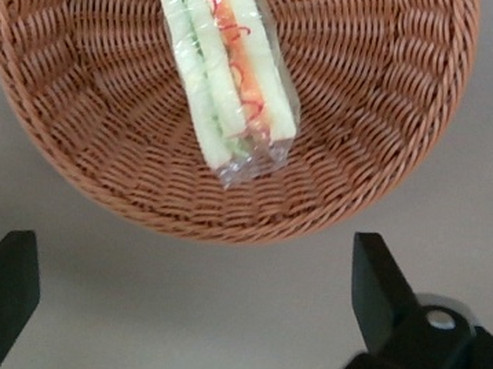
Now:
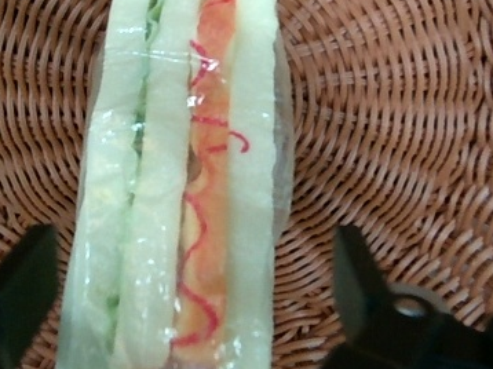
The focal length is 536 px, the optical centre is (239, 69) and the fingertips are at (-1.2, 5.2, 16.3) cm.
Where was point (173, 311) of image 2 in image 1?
[242, 111]
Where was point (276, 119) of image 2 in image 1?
[258, 13]
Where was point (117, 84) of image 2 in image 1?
[178, 28]
